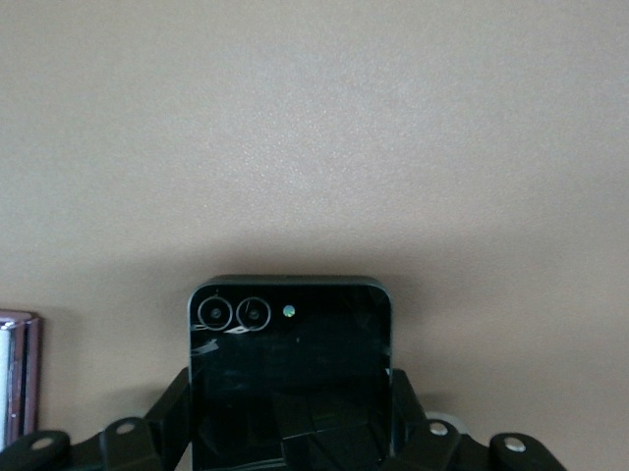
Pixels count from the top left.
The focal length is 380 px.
**Question:** What is the distance between the camera and point (x=371, y=215)? No need to be exact.
**Answer:** The camera is 0.14 m from point (x=371, y=215).

**Question:** What is the distance between the camera and the small squarish black phone near (x=290, y=343)? No need to be exact.
**Answer:** The camera is 0.14 m from the small squarish black phone near (x=290, y=343).

**Question:** What is the distance between the camera and point (x=433, y=78)? No need to be exact.
**Answer:** The camera is 0.14 m from point (x=433, y=78).

**Question:** What is the distance between the camera and point (x=220, y=38)? No need to be exact.
**Answer:** The camera is 0.14 m from point (x=220, y=38).

**Question:** What is the distance between the camera and point (x=486, y=150)? No need to be exact.
**Answer:** The camera is 0.14 m from point (x=486, y=150).

